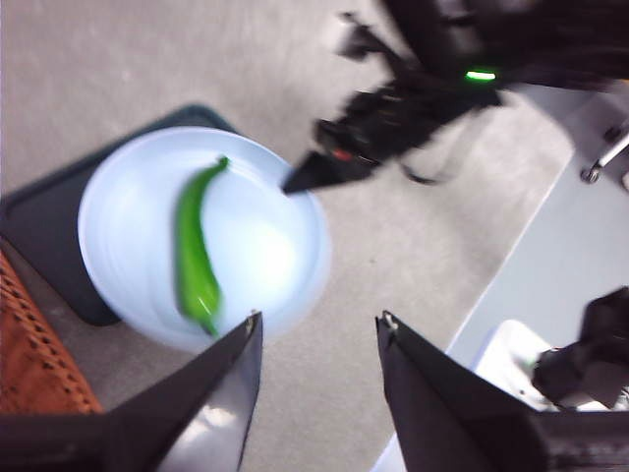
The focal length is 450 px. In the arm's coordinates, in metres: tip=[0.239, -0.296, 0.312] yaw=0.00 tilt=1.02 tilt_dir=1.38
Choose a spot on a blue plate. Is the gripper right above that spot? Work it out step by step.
Blue plate: at (129, 210)
Spot straight below the gripper: below the picture
Offset right in the picture ≈ -0.099 m
Offset up in the picture ≈ 0.158 m
Picture right, in the arm's axes = (cos(yaw), sin(yaw)) = (cos(0.00), sin(0.00)) = (1.000, 0.000)
Picture up, in the arm's axes = (-sin(yaw), cos(yaw)) = (0.000, 1.000)
Move = offset right × picture right + offset up × picture up = -0.099 × (1.000, 0.000) + 0.158 × (0.000, 1.000) = (-0.099, 0.158) m
New position = tip + move = (0.239, -0.296) + (-0.099, 0.158) = (0.140, -0.138) m
Length of the move = √((-0.099)² + 0.158²) = 0.186 m
Lined up (within 0.02 m)? 0.186 ≥ 0.02, so no
